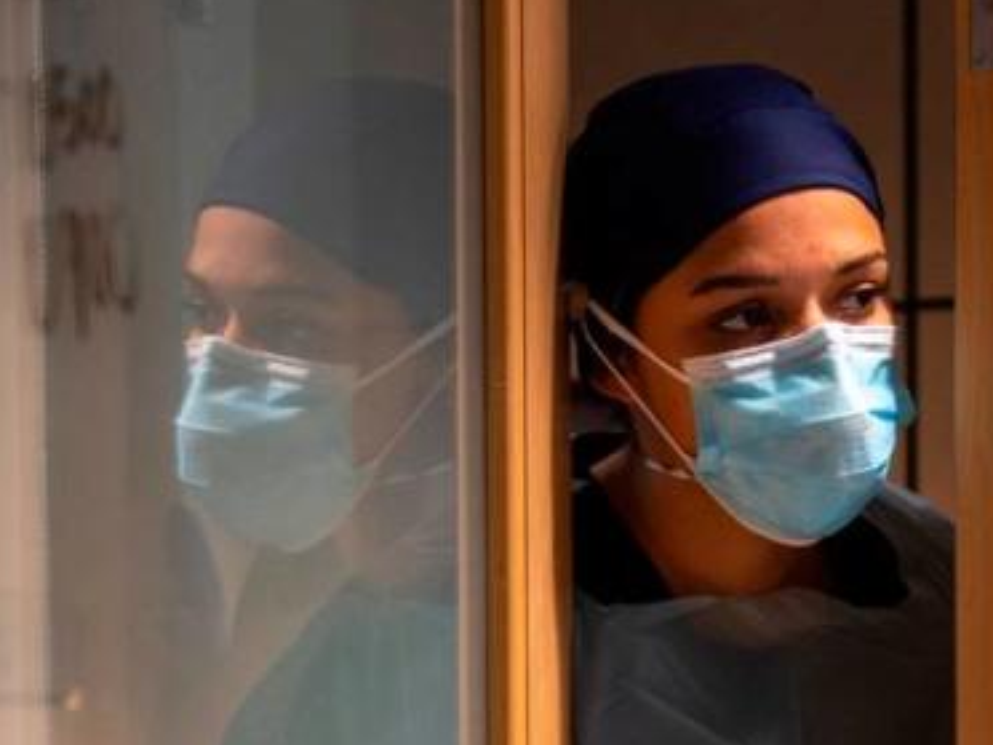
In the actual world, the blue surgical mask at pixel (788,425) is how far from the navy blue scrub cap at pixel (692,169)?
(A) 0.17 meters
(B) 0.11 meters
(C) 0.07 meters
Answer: (A) 0.17 meters
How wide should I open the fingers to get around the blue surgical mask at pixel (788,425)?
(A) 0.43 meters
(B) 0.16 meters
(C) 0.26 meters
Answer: (B) 0.16 meters
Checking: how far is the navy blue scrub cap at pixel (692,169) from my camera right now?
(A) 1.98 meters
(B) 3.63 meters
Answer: (A) 1.98 meters
